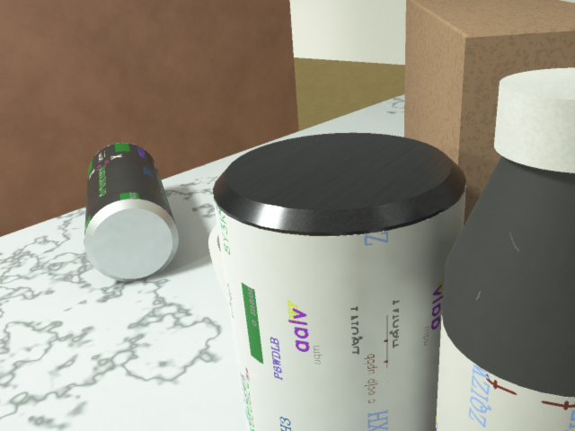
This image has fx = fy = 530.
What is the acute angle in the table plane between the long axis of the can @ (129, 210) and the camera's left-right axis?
72°.
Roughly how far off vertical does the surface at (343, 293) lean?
0°.
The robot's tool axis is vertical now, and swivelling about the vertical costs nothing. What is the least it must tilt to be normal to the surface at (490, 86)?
90°.
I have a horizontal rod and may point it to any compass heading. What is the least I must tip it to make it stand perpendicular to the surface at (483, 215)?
21°.
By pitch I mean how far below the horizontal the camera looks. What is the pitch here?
25°.
